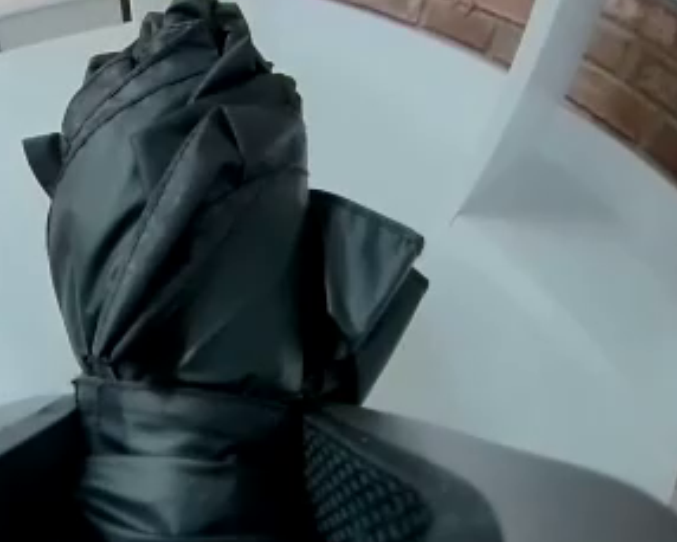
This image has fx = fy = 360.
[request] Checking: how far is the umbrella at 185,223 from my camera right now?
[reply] About 8.1 cm.
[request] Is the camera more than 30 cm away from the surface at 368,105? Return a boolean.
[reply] True
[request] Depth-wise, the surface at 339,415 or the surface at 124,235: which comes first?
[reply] The surface at 124,235, by the look of it.
